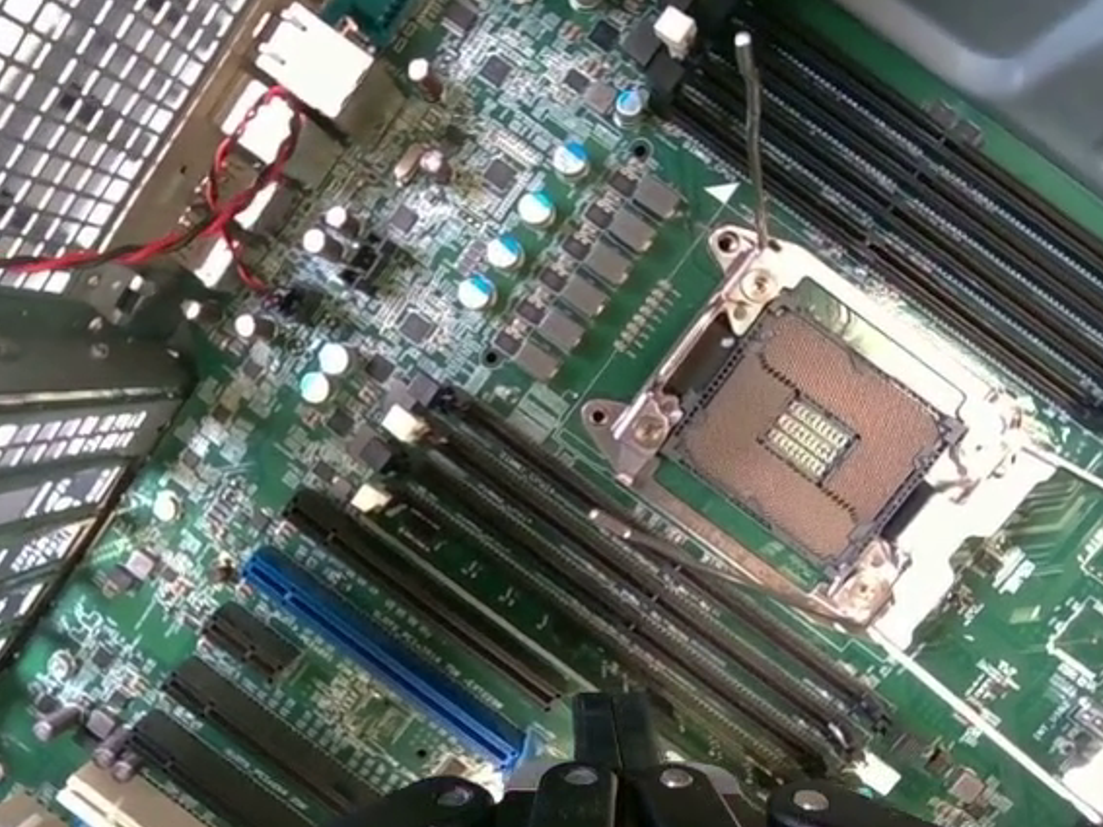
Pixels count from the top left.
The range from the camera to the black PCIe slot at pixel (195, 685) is 21.0 cm.
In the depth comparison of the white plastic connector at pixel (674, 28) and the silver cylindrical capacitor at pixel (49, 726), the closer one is the white plastic connector.
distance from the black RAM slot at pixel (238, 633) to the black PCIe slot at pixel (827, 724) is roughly 16.0 cm
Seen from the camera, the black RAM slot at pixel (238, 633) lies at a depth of 20.7 cm.
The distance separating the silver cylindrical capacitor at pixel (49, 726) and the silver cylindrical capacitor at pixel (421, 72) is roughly 20.4 cm.
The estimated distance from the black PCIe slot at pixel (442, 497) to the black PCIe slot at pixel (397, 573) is 2.3 cm.
